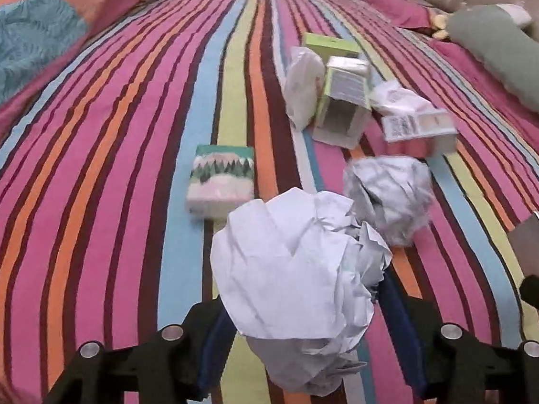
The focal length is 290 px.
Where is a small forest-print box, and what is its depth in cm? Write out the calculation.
Location: (221, 178)
Endpoints: (188, 183), (254, 185)
Apparent size = √((254 − 188)² + (185 − 183)²) = 66 px
Physical size ≈ 5.1 cm
Distance = focal length × physical size ÷ apparent size = 290 × 5.1 ÷ 66 = 22.4 cm
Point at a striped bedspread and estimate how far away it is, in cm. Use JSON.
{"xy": [121, 183], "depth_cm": 22.3}
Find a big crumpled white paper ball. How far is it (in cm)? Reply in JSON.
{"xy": [297, 279], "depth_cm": 7.8}
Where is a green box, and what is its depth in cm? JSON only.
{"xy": [343, 102], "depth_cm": 27.7}
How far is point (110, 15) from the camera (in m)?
0.449
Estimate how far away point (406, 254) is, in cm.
23.8
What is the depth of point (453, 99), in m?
0.510
